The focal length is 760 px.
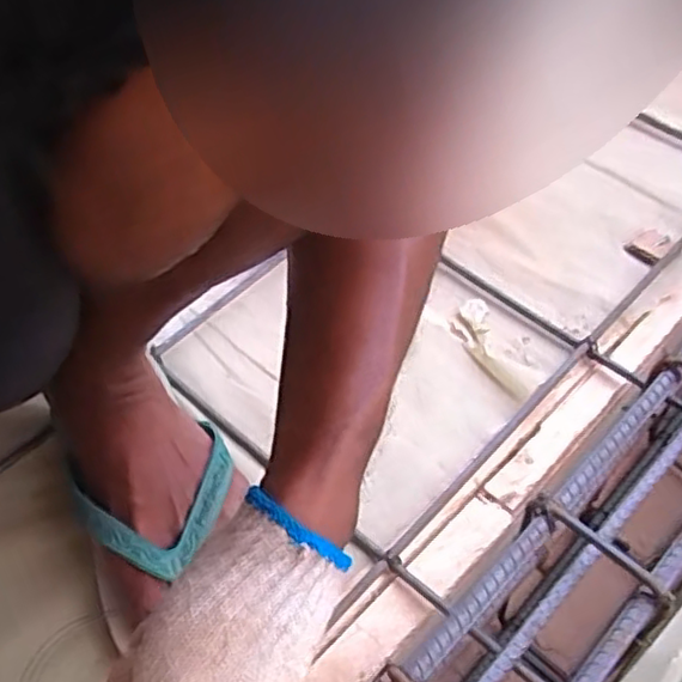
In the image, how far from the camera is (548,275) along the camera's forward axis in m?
0.657

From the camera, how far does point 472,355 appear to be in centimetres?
59.2

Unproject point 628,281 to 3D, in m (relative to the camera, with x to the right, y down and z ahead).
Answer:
(0.235, -0.042, 0.652)

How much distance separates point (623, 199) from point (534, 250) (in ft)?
0.356

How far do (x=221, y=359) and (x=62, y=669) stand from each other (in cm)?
25.6

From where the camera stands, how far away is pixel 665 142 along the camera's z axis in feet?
2.550

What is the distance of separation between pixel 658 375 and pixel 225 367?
1.005 feet

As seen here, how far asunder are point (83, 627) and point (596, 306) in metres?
0.453

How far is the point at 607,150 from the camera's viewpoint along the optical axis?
0.774 m

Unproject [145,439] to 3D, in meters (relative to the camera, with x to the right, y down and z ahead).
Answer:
(-0.120, 0.062, 0.456)

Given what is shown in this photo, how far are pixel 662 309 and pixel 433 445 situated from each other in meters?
0.242

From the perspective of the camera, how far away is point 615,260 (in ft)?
2.203

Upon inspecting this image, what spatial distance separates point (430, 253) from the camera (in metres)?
0.341

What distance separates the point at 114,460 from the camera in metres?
0.446

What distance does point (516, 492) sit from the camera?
522 millimetres

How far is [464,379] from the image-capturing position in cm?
57.3

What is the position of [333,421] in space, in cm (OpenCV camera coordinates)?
(-0.3, 3.2, 28.7)
